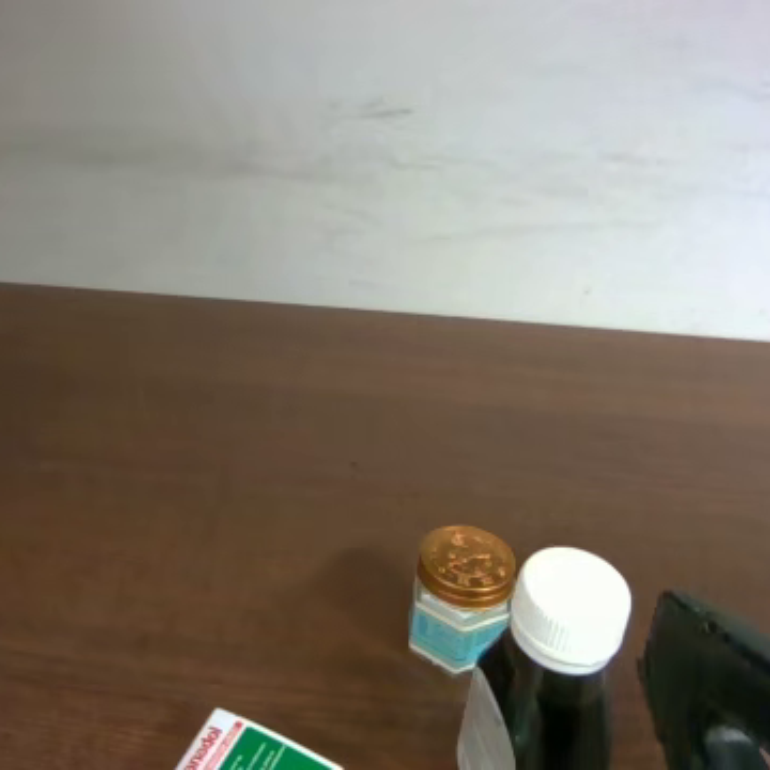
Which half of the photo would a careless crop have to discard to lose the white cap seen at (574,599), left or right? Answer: right
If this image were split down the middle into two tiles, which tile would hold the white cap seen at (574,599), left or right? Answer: right
